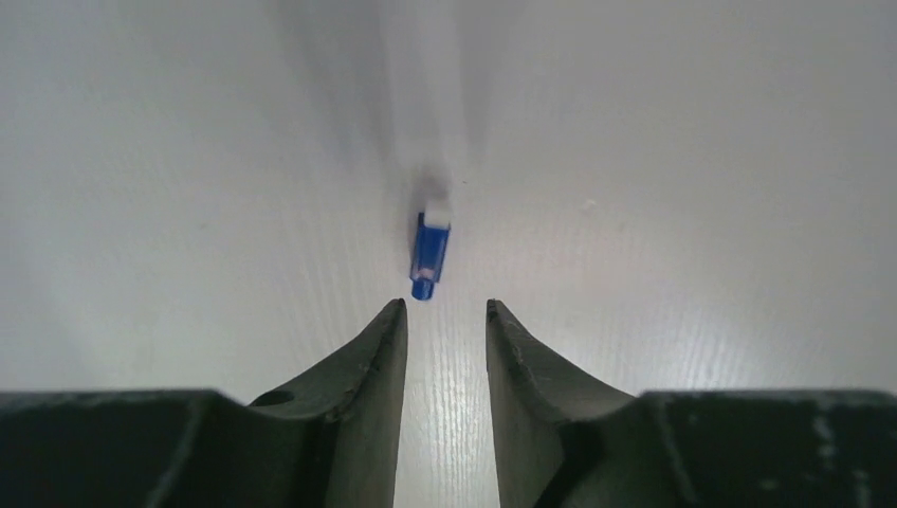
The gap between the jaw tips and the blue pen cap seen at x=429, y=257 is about 2.6 centimetres.
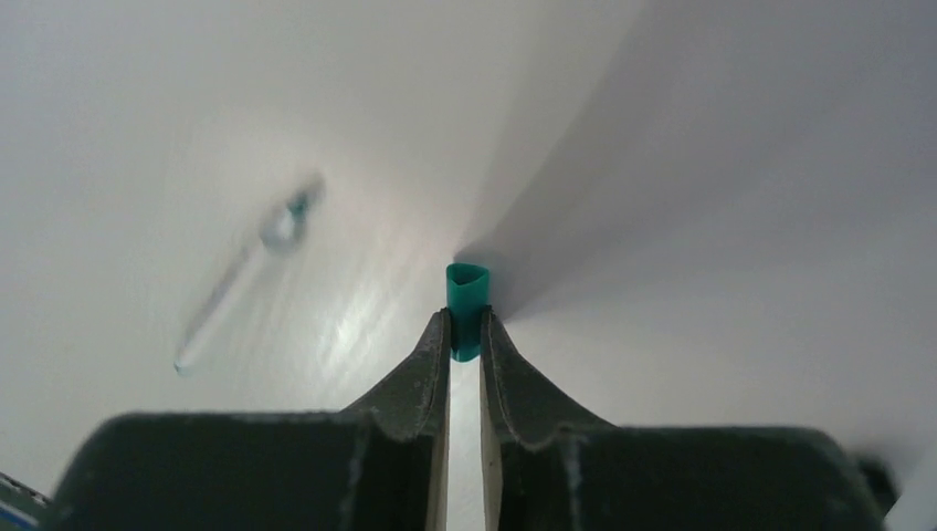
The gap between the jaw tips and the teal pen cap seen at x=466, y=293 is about 1.5 centimetres.
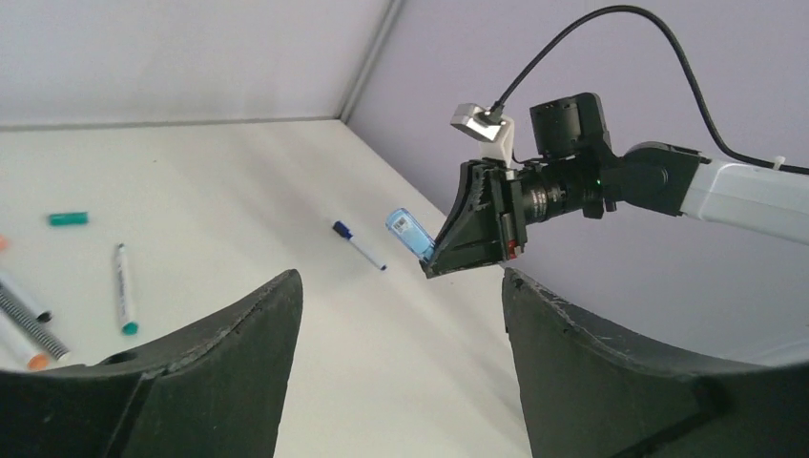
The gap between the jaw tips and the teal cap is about 44.3 centimetres.
